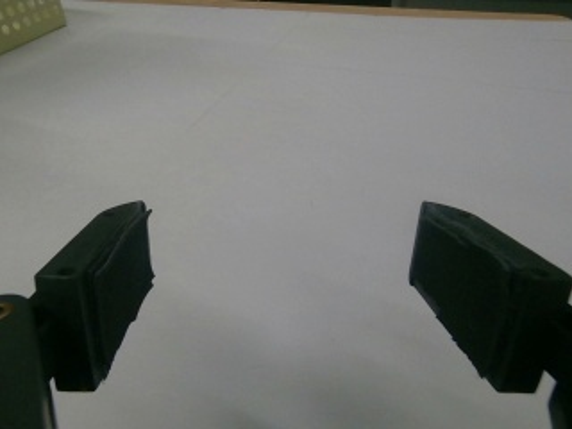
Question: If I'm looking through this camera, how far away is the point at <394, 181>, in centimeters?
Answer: 23.5 centimeters

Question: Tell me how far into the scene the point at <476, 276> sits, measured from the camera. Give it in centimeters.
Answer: 8.2 centimeters

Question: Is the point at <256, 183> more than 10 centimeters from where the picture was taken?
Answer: yes

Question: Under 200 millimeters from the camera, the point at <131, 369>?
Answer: yes

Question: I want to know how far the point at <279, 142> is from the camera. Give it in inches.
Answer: 10.5 inches

